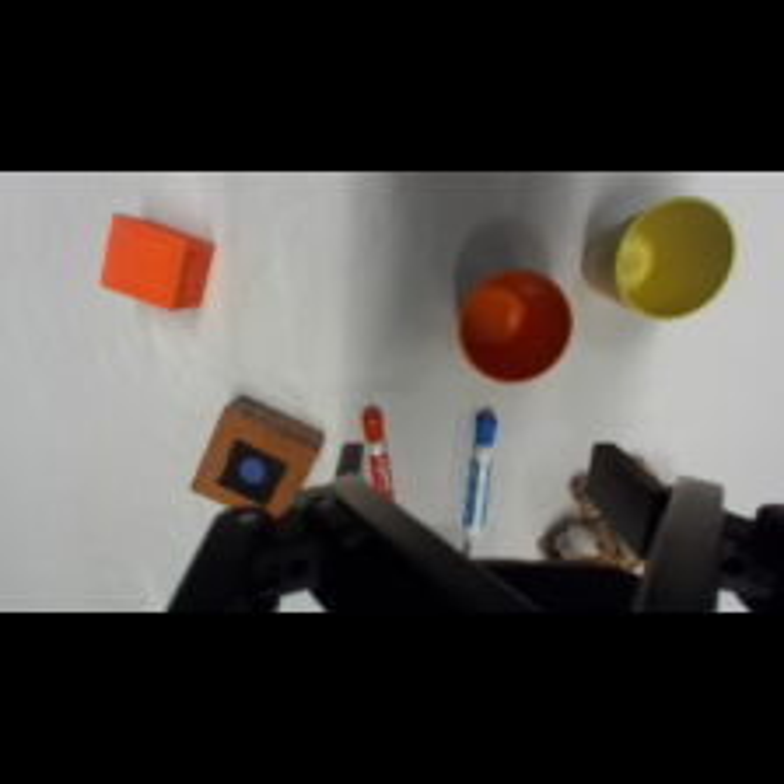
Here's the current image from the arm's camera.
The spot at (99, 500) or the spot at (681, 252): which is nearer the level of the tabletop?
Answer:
the spot at (99, 500)
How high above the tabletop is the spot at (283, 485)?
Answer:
37 mm
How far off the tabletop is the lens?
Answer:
380 mm
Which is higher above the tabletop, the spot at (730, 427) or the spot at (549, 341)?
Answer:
the spot at (549, 341)
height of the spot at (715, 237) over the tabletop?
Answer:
67 mm
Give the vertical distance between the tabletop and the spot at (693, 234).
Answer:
51 mm
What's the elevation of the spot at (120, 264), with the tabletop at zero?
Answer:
50 mm
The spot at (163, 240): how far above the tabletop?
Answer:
51 mm
